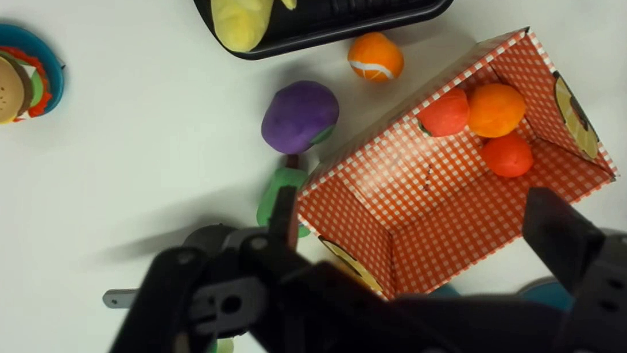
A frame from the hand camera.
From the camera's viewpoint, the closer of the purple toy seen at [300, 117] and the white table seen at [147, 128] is the purple toy.
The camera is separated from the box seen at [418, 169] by 19.4 inches.
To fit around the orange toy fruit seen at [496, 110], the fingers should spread 2.2 inches.
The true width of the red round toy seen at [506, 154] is 1.8 inches.
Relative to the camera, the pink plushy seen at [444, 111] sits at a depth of 16.3 inches.
